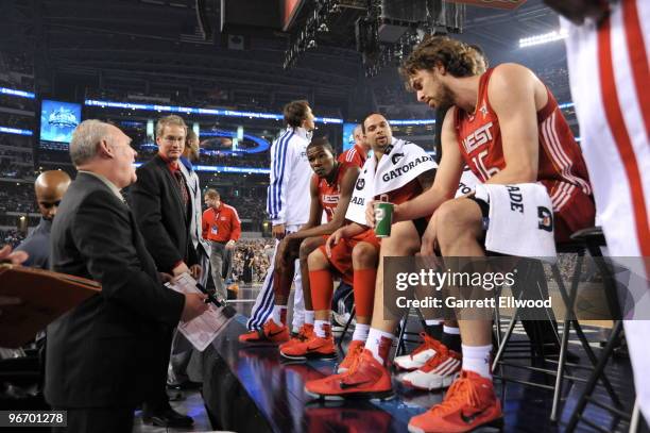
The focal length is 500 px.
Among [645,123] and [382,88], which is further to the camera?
[382,88]

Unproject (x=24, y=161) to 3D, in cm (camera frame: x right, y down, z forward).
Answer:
(-1584, -292, 2614)

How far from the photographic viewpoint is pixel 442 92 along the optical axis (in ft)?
6.43

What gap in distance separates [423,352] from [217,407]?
48.3 inches

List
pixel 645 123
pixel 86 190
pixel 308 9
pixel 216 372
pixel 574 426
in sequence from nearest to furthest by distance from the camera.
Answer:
pixel 645 123
pixel 574 426
pixel 86 190
pixel 216 372
pixel 308 9

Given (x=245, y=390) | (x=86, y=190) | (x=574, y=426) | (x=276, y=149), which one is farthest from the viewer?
(x=276, y=149)

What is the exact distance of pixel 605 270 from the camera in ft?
4.85

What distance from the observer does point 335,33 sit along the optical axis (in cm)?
848

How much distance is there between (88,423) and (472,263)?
51.2 inches

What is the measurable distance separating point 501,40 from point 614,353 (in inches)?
929

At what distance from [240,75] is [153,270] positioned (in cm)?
2541

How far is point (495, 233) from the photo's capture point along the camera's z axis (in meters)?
1.38

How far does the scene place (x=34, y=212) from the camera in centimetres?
2298

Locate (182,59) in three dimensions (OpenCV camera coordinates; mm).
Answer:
(-6932, -7628, 24031)

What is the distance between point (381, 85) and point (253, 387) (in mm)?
27720

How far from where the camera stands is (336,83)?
26.8 metres

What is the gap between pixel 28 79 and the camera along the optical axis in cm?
2512

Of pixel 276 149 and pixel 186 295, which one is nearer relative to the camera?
pixel 186 295

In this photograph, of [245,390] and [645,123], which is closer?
[645,123]

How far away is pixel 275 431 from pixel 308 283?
1.63 m

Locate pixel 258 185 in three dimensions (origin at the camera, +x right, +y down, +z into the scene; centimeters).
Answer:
(-376, -174, 2805)

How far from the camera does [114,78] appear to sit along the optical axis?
25484 millimetres

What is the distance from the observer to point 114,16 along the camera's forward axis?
20.9 meters
